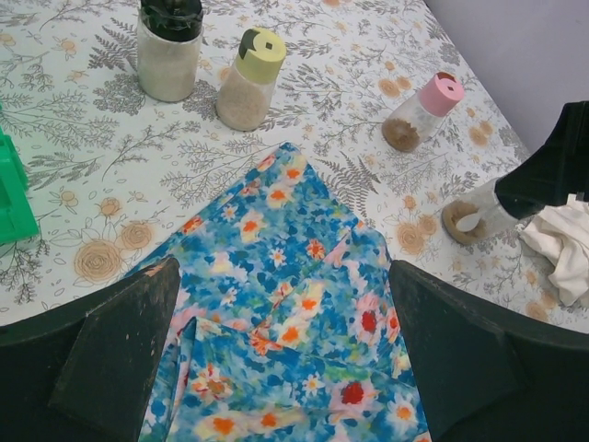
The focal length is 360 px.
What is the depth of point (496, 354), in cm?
7.4
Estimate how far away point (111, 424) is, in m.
0.095
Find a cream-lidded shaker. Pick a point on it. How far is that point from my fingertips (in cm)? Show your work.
Where the fingertips would meet: at (283, 268), depth ≈ 14.9 cm
Cream-lidded shaker: at (244, 97), depth ≈ 40.1 cm
Ahead = object depth − fingertip depth = 40.1 − 14.9 = 25.2 cm
Right of the fingertips ≈ -4.6 cm
Down from the fingertips ≈ -16.0 cm
Total distance = √(ahead² + right² + down²) = √(25.2² + (-4.6)² + (-16.0)²) = 30.2 cm
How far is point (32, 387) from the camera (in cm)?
6.6
